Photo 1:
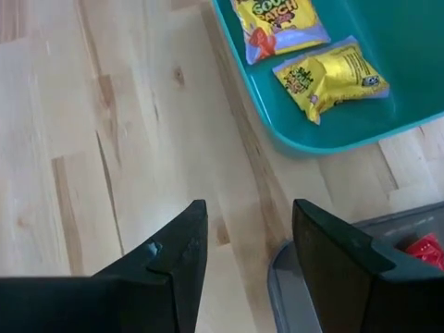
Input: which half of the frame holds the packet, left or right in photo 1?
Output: Right.
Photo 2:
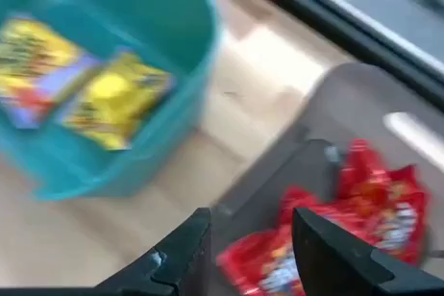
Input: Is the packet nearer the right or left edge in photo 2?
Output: Left.
